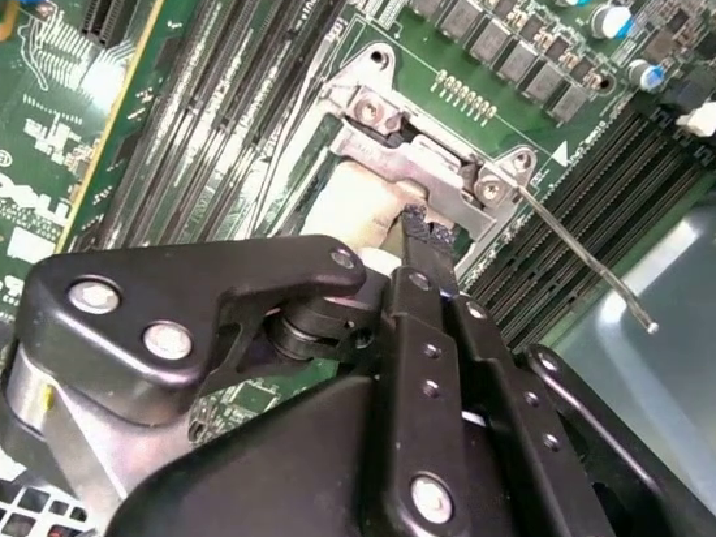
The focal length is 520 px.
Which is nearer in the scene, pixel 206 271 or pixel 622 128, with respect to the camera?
pixel 206 271

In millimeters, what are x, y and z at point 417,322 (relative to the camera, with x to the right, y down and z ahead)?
(11, 10, 98)

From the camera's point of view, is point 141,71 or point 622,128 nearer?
point 141,71

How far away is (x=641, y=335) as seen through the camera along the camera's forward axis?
0.578 ft

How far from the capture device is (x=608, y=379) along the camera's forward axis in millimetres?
177

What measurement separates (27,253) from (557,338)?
7.75 inches

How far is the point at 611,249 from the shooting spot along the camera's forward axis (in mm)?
180

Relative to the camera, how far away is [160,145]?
0.158 m

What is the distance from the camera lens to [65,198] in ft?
0.560

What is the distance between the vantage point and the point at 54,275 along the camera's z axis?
0.227 feet

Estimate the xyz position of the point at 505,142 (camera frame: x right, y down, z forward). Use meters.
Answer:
(0.047, -0.040, 0.164)

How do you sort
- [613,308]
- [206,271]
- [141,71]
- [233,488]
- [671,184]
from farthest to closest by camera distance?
1. [613,308]
2. [671,184]
3. [141,71]
4. [206,271]
5. [233,488]

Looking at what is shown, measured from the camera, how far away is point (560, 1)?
0.141m

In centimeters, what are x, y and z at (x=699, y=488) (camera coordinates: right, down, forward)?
(9.2, 5.9, 13.4)

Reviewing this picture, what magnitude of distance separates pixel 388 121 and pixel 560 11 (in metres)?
0.057

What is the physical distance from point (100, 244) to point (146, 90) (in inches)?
2.40

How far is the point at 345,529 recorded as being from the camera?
0.197 feet

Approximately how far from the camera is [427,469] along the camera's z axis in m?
0.064

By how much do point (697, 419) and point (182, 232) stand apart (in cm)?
16.9

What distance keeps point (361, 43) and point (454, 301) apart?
7.9 cm

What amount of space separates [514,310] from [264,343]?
0.115 metres

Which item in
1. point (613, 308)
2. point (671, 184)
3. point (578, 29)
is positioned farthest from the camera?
point (613, 308)
